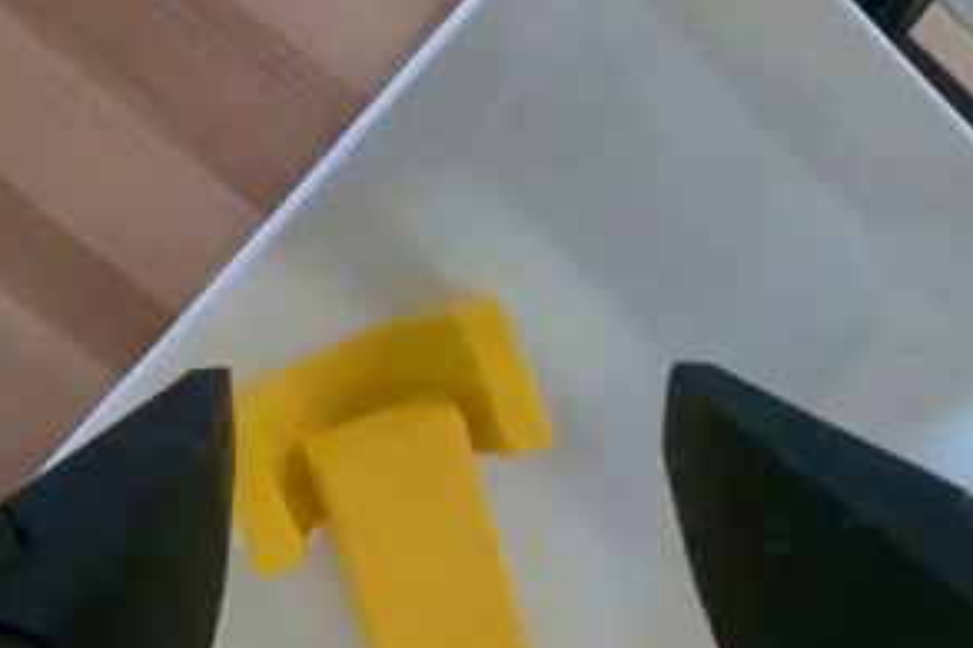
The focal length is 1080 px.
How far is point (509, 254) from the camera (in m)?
0.237
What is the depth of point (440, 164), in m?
0.234
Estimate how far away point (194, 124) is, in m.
0.225
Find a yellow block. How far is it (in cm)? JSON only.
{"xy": [393, 466], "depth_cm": 20.7}
